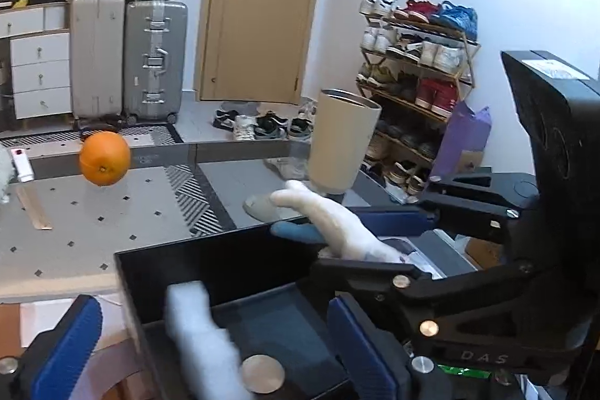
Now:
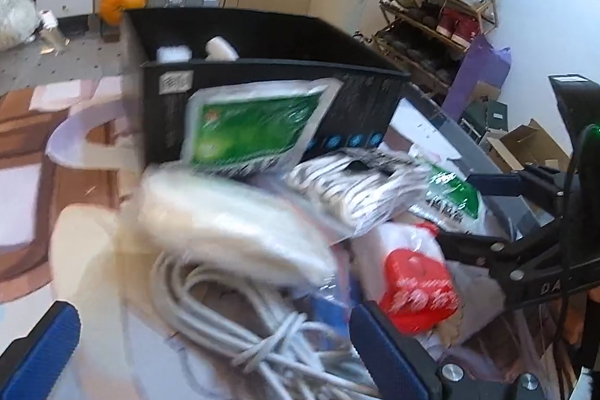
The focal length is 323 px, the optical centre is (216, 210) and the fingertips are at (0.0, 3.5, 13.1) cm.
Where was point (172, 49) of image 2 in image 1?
[184, 287]
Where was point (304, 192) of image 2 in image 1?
out of view
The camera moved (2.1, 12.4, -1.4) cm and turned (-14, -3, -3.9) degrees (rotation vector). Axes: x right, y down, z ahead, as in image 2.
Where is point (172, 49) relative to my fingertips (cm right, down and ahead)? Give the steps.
Match in image 1: (184, 287)
Lens distortion: too large to triangulate
Depth by eye ≈ 22.5 cm
Right of the camera ≈ -3.4 cm
Down from the camera ≈ -12.4 cm
Offset = (right, down, depth) - fingertips = (-3.4, -12.4, 22.5) - (0.0, 3.5, 13.1) = (-3.4, -15.9, 9.4) cm
Between the fingers? no
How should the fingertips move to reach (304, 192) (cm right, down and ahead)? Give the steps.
Match in image 1: out of view, so can't triangulate
Depth by eye ≈ 16.3 cm
Right of the camera ≈ 4.6 cm
Down from the camera ≈ -0.9 cm
Offset = (right, down, depth) - fingertips = (4.6, -0.9, 16.3) - (0.0, 3.5, 13.1) = (4.6, -4.4, 3.2) cm
Between the fingers? no
